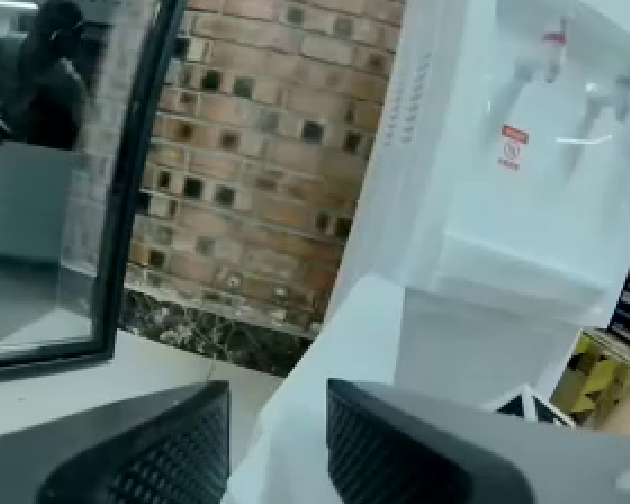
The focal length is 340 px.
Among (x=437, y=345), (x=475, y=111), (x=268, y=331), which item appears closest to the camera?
(x=475, y=111)

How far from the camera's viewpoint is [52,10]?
0.343 m

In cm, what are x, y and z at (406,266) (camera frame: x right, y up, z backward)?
(8.7, -1.5, -32.4)

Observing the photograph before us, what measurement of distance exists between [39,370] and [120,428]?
26.34 inches

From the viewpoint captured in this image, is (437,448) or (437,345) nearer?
(437,448)

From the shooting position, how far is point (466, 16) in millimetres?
269

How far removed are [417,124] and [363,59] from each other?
0.388m

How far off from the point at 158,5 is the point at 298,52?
0.299 meters

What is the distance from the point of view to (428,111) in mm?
337

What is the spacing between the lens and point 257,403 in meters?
0.675

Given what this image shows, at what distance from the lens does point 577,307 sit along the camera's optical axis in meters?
0.348

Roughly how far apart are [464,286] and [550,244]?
0.422ft

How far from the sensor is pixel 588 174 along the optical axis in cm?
34.2

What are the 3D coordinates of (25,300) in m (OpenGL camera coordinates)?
(-0.518, -0.102, -0.490)

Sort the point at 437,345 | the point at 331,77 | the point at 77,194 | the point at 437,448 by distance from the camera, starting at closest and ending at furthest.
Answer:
the point at 437,448, the point at 437,345, the point at 77,194, the point at 331,77

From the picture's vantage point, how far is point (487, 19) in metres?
0.270

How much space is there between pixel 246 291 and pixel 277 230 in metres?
0.158

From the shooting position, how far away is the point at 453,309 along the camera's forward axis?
36.8 cm

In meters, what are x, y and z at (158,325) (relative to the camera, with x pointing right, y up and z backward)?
(-0.367, -0.181, -0.751)

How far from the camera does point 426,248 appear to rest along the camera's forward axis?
318 mm

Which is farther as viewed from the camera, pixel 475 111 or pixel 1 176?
pixel 1 176

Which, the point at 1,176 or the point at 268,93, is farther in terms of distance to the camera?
the point at 268,93

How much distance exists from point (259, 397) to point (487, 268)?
0.552 m
